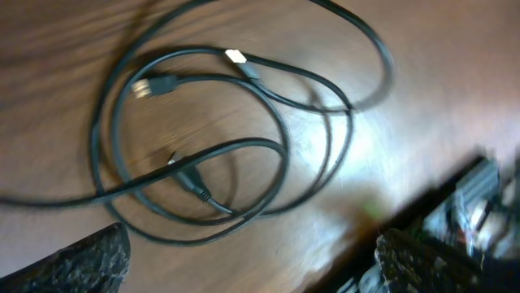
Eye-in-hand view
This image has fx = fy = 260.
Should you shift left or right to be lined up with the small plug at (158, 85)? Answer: Left
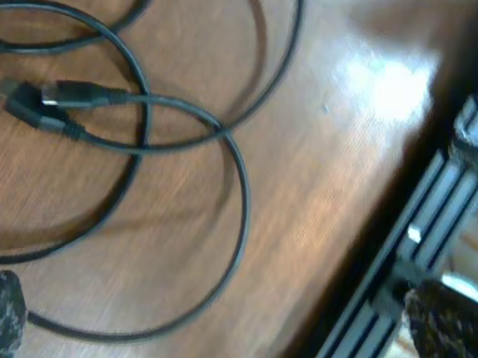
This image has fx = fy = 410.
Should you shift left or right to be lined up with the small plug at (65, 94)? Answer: Left
